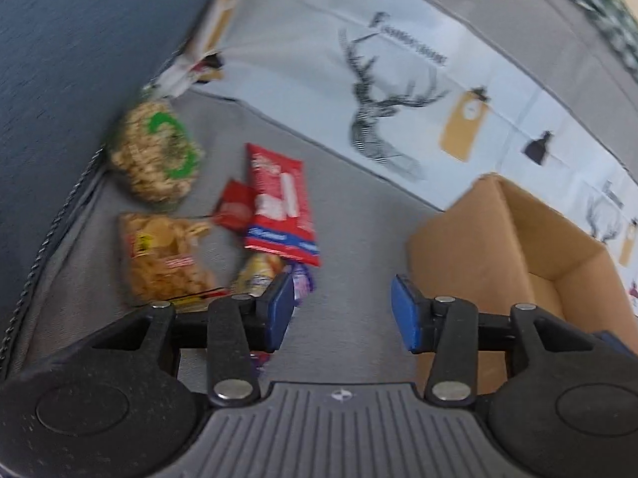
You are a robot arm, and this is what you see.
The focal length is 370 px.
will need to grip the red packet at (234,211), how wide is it About 3.3 centimetres, judging by the image.
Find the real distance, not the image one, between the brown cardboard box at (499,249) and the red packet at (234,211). About 23.2 centimetres, straight-line.
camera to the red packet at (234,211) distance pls 31.2 centimetres from the camera.
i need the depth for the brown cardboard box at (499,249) 29.6 centimetres, roughly.
